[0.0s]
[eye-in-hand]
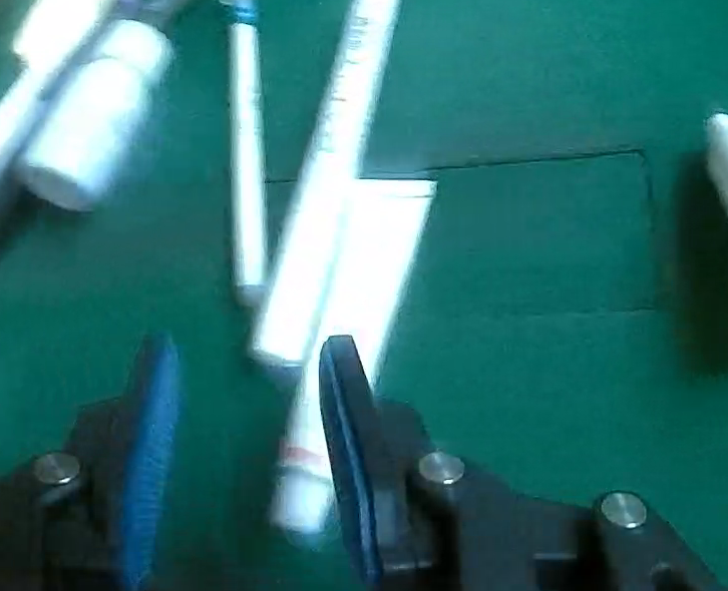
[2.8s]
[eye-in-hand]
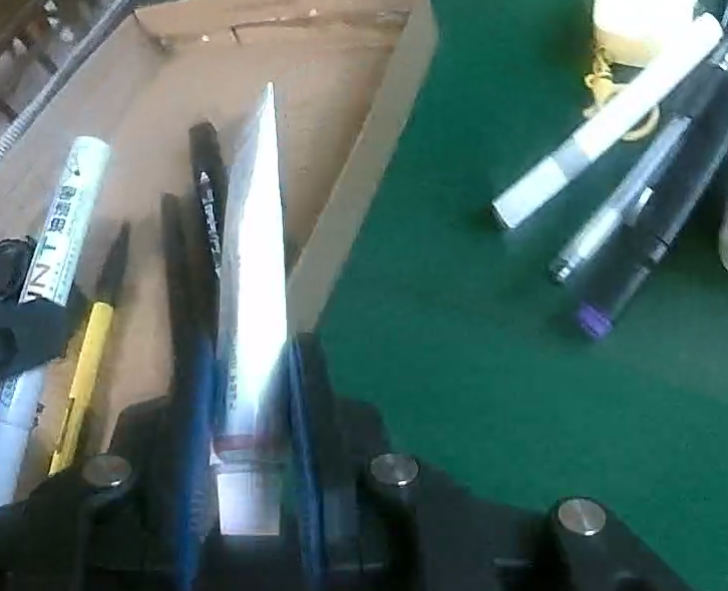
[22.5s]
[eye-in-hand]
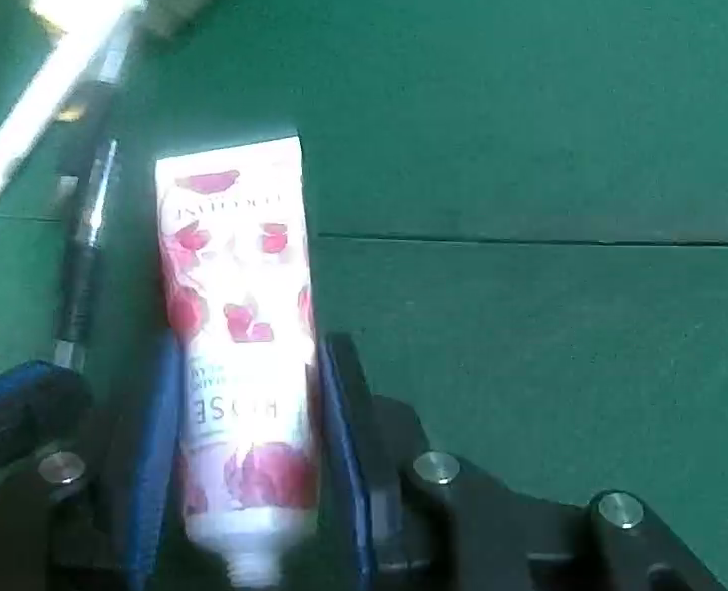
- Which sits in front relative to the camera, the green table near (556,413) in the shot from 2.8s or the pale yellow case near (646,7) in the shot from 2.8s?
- Should be the green table.
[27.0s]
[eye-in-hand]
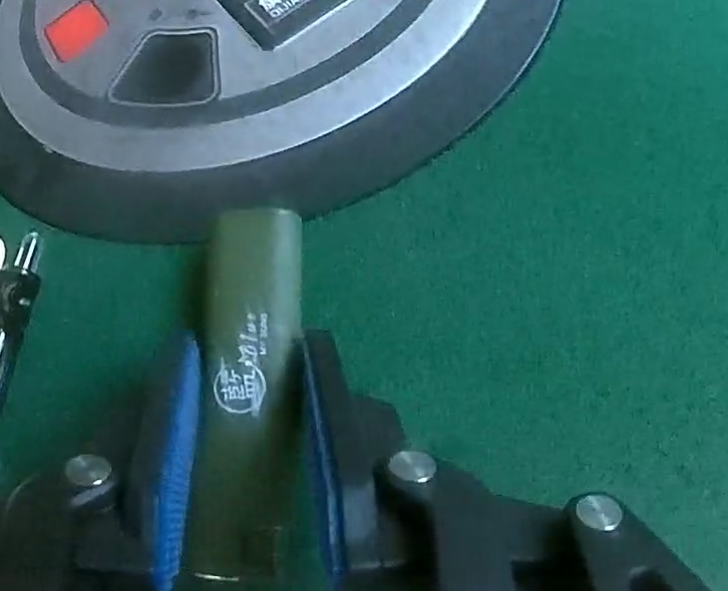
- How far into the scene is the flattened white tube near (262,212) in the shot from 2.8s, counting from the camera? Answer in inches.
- About 5.5 inches from the camera.
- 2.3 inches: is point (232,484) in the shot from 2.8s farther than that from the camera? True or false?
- true
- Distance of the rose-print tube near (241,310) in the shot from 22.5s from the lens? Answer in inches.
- The camera is 4.9 inches from the rose-print tube near (241,310) in the shot from 22.5s.
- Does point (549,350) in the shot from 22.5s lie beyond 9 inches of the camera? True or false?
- false
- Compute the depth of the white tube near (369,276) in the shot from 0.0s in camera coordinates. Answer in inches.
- I'd say 6.4 inches.
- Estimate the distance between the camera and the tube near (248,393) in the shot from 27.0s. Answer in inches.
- The depth is 4.8 inches.
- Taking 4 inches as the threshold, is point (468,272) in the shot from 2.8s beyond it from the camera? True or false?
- true
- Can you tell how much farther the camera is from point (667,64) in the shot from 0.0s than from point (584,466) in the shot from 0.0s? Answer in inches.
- Point (667,64) in the shot from 0.0s is 1.3 inches farther back.
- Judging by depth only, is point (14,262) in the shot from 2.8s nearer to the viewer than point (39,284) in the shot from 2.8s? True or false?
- false
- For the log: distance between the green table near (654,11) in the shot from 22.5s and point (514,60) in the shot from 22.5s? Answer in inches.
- approx 1.6 inches
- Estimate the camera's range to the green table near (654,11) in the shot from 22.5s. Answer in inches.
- Looks like 5.4 inches.
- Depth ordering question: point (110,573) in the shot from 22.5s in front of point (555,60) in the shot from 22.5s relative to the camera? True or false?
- true
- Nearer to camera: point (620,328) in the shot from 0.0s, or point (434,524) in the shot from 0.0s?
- Point (434,524) in the shot from 0.0s, it seems.
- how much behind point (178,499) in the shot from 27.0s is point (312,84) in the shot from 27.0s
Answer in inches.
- 3.1 inches farther.
